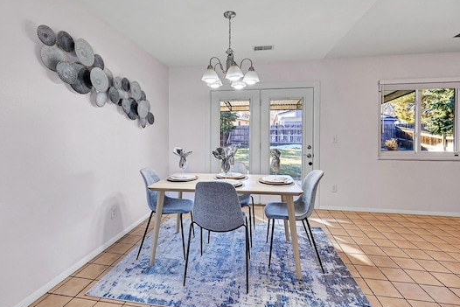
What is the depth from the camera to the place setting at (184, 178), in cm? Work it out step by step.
Opposite edges: (167, 177), (197, 177)
Actual span parallel to the image plane ≈ 30.7 cm
Span in the image = 197 − 167 = 30 px
Focal length ≈ 250 px
Depth = focal length × actual span / span in the image = 250 × 30.7 / 30 = 255.8 cm
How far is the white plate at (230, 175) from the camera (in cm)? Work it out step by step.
Opposite edges: (215, 175), (246, 176)
Actual span parallel to the image plane ≈ 31.5 cm
Span in the image = √((246 − 215)² + (176 − 175)²) = 31 px
Depth = focal length × actual span / span in the image = 250 × 31.5 / 31 = 254.0 cm
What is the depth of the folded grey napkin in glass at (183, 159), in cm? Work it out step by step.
Opposite edges: (190, 150), (181, 171)
Actual span parallel to the image plane ≈ 22.0 cm
Span in the image = √((190 − 181)² + (171 − 150)²) = 23 px
Depth = focal length × actual span / span in the image = 250 × 22.0 / 23 = 239.1 cm
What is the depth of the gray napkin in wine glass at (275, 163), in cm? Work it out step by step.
Opposite edges: (275, 148), (275, 175)
Actual span parallel to the image plane ≈ 26.3 cm
Span in the image = 175 − 148 = 27 px
Depth = focal length × actual span / span in the image = 250 × 26.3 / 27 = 243.5 cm
